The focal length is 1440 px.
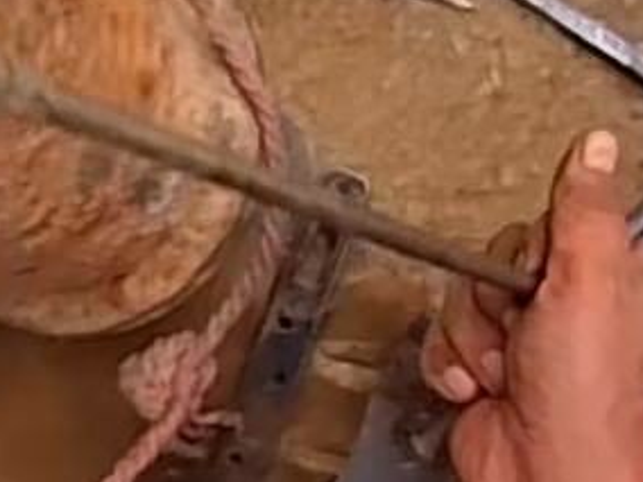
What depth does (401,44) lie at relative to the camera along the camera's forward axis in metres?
0.60

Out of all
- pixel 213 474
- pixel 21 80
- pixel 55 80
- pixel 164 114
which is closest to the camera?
pixel 21 80

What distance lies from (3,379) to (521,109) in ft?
0.80

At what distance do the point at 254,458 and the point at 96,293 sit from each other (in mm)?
117

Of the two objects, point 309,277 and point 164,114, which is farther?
point 309,277

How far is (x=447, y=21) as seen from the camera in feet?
1.95

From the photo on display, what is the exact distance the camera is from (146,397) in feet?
1.74

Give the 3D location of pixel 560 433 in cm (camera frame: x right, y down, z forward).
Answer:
(7.5, 6.0, 44.8)

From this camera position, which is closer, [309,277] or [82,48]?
[82,48]

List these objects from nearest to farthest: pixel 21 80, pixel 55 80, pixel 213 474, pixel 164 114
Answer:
pixel 21 80, pixel 55 80, pixel 164 114, pixel 213 474

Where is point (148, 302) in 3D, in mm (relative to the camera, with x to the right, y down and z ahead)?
(-63, 22, 534)

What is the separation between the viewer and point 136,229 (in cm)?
50.9

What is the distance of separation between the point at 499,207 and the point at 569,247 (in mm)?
131

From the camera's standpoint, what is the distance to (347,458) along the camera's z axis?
24.39 inches

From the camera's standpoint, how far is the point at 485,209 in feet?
1.98

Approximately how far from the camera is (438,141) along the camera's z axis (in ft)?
1.98

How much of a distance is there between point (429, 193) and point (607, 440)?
186mm

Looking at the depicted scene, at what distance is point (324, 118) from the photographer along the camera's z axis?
0.61 meters

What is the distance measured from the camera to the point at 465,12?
591mm

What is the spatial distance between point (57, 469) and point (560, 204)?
0.26m

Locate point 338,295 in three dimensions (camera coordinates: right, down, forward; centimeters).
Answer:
(0.7, 2.3, 61.6)

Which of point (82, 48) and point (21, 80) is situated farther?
point (82, 48)

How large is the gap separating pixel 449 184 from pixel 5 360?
0.20 m
